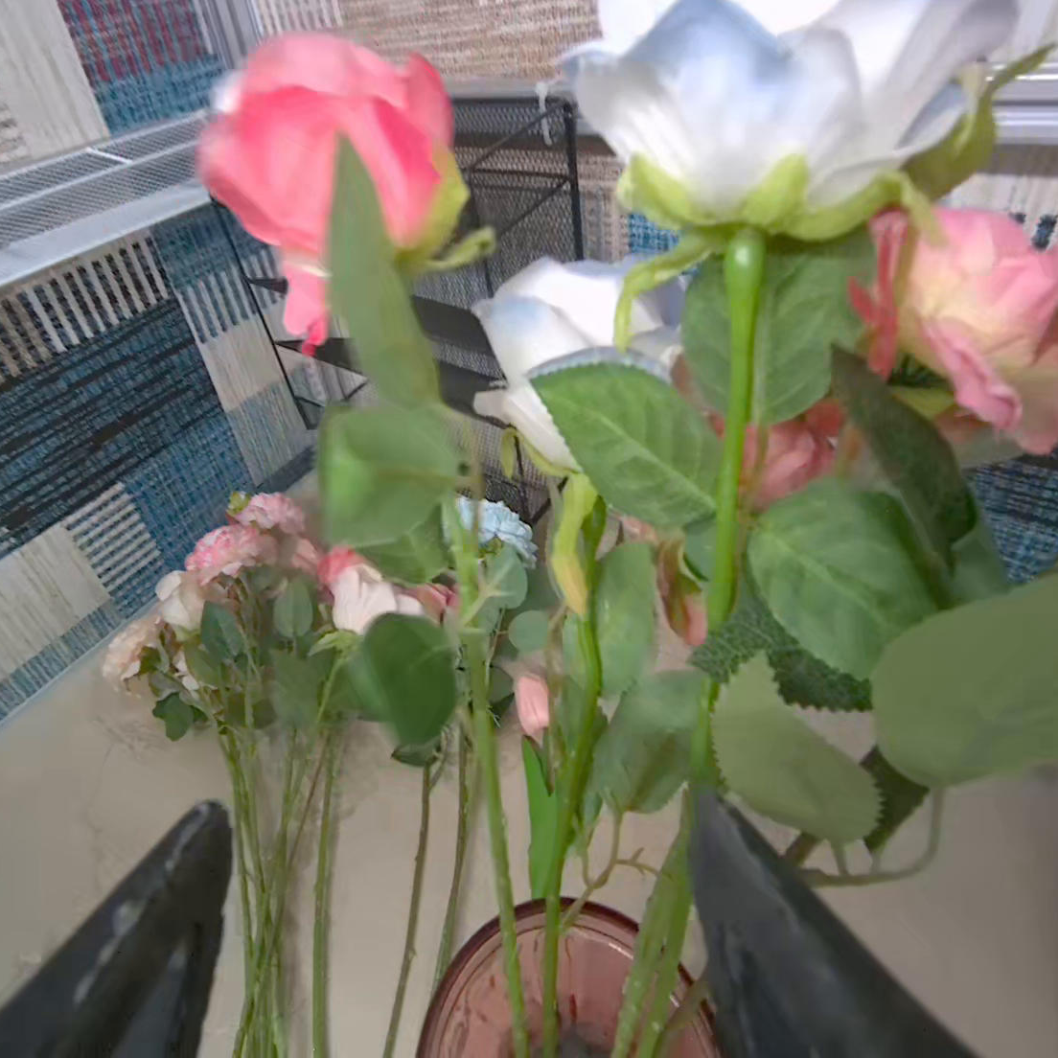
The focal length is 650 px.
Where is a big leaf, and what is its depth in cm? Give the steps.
Location: (646, 445)
Edge pixels: (585, 365), (697, 519)
Apparent span = sqrt((697 - 585)^2 + (519 - 365)^2) = 190 px
Physical span: about 4.5 cm
Distance from the camera = focal length * physical span / apparent span = 650 * 4.5 / 190 = 15.4 cm
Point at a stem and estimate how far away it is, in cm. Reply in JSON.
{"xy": [403, 976], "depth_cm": 41.1}
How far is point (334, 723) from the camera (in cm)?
55.9
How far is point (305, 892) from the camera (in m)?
0.46
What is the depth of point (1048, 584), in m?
0.10
